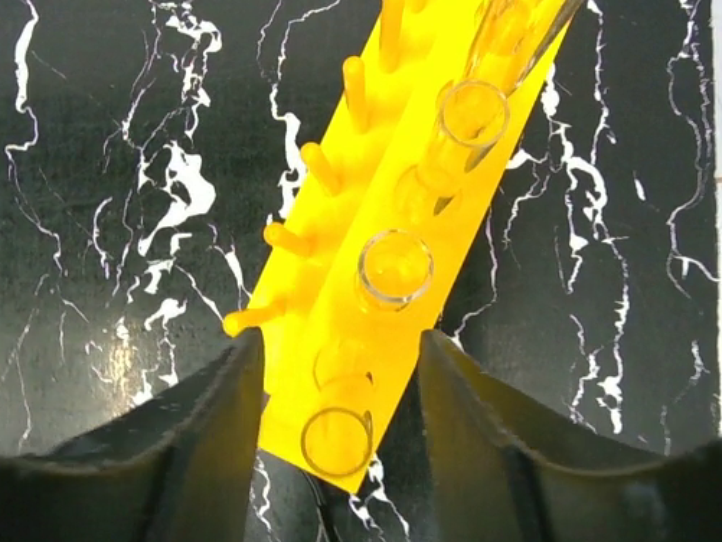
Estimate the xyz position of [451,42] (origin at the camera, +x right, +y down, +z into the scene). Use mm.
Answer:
(30, -76, 188)

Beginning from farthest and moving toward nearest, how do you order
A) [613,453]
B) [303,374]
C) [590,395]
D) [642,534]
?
[590,395]
[303,374]
[613,453]
[642,534]

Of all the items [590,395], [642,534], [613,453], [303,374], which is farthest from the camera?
[590,395]

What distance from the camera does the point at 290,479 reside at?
273mm

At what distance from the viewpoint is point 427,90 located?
18.7 centimetres

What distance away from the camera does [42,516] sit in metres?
0.047

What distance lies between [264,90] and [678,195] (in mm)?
209

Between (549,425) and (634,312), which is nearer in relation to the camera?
(549,425)

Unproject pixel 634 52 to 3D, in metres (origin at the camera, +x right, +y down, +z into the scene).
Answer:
(0.134, -0.107, 0.278)

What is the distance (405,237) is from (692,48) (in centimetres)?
20.7

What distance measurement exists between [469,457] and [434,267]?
98 mm

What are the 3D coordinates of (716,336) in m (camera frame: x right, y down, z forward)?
(0.170, 0.031, 0.271)

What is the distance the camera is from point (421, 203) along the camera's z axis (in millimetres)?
185

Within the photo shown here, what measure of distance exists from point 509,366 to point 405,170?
13.0 centimetres

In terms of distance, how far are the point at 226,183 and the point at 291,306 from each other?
0.072 m

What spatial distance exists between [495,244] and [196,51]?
17.9cm

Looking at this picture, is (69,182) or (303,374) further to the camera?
(69,182)

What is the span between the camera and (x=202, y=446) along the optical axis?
0.086 meters

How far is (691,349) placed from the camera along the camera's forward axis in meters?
0.271

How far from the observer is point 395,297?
172mm

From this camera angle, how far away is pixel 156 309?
27.8 cm

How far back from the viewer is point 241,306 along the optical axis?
0.908 ft
